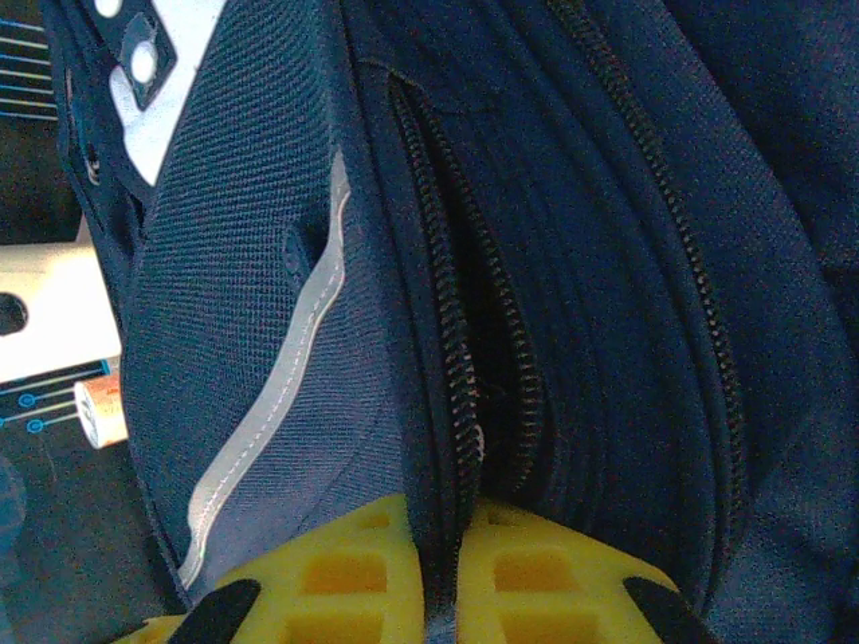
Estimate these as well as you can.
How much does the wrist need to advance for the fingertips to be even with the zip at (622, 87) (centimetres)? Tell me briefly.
The gripper's remaining advance to be level with the zip at (622, 87) is 4.2 centimetres.
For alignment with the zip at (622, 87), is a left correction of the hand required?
no
